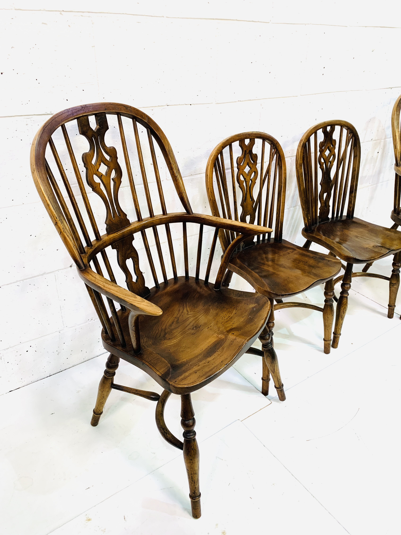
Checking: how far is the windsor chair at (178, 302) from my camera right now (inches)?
67.8 inches

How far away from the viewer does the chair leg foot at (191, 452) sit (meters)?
1.496 meters

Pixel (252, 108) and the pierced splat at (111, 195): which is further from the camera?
pixel (252, 108)

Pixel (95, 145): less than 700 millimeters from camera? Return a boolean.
false

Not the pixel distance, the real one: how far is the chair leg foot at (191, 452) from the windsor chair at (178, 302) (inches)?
18.2 inches

